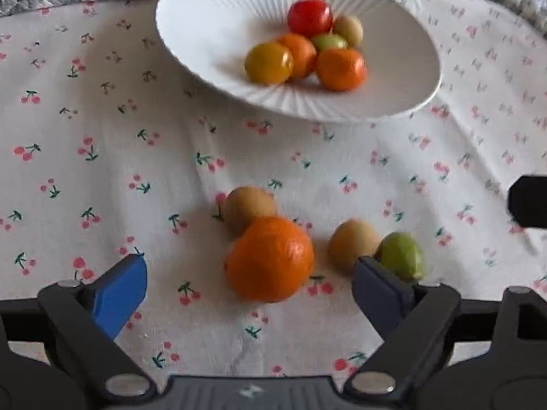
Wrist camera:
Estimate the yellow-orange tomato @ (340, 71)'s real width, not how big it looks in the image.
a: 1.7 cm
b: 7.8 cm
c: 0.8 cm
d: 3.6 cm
d
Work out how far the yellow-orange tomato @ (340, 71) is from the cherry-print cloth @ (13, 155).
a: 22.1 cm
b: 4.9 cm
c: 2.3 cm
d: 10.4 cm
a
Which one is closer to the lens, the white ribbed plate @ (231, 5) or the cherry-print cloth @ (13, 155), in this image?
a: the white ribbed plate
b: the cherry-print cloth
b
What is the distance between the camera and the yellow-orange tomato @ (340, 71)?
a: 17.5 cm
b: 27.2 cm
b
